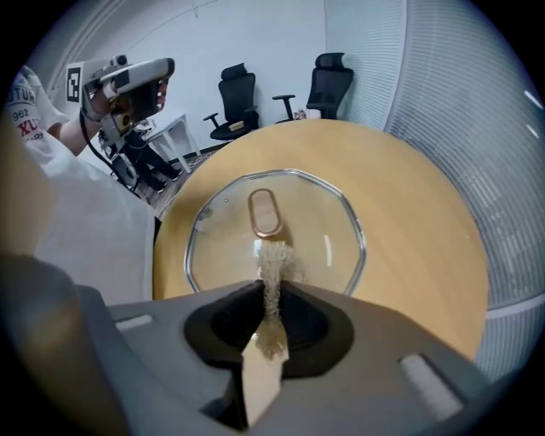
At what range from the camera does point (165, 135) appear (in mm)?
1147

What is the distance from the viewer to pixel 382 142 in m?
0.371

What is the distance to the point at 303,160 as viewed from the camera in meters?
0.321

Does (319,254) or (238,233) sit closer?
(319,254)

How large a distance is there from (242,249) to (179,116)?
2225 mm

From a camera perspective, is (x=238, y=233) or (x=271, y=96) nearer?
(x=238, y=233)

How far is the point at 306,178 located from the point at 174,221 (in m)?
0.316

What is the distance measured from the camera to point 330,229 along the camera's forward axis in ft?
0.682

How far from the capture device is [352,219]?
21.2 cm

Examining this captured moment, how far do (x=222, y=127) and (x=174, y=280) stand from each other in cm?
179.3

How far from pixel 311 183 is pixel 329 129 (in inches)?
13.80

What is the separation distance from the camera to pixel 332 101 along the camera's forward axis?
88.8 centimetres

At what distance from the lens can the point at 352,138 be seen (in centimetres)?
38.3

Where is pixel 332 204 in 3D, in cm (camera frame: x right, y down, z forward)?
(11.3, -2.2, 23.3)

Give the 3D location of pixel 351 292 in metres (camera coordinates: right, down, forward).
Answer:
(0.111, 0.109, 0.152)

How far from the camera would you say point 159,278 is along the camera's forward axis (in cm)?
18.2
